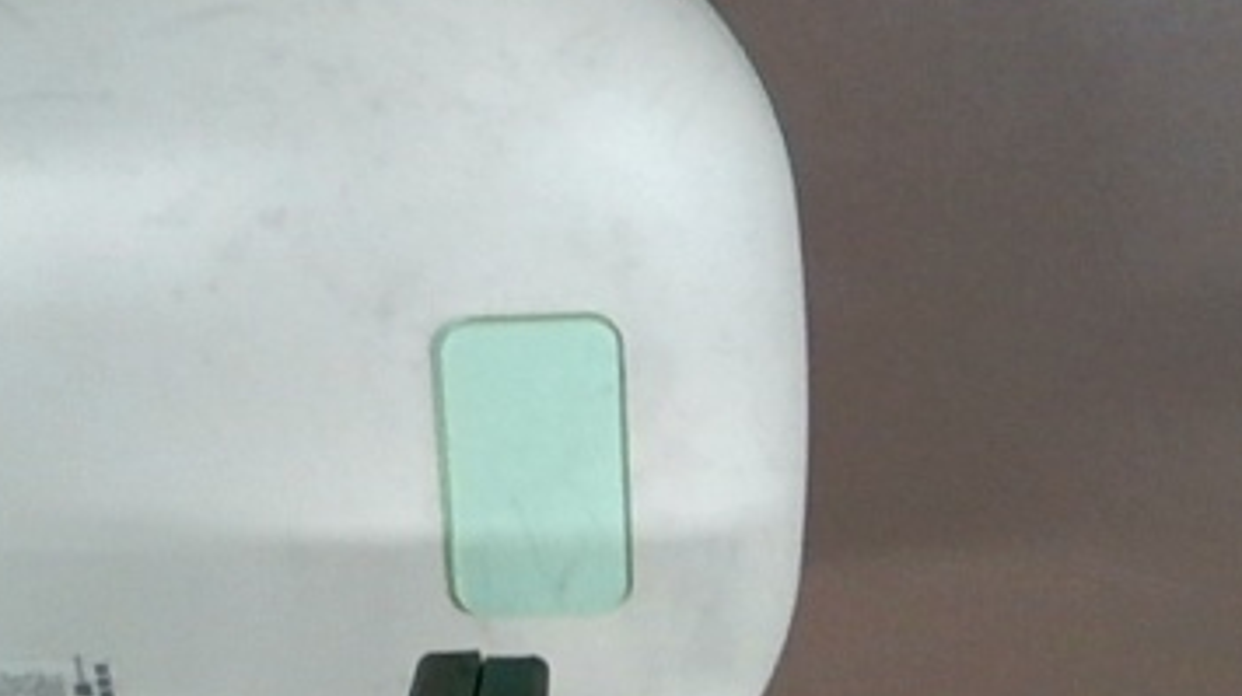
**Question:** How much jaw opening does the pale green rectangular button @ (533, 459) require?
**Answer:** 1 inch

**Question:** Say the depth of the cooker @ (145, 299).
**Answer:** 7 inches

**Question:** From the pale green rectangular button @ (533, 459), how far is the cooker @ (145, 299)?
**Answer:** 2 inches

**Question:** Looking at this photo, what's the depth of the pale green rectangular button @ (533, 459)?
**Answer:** 7 inches

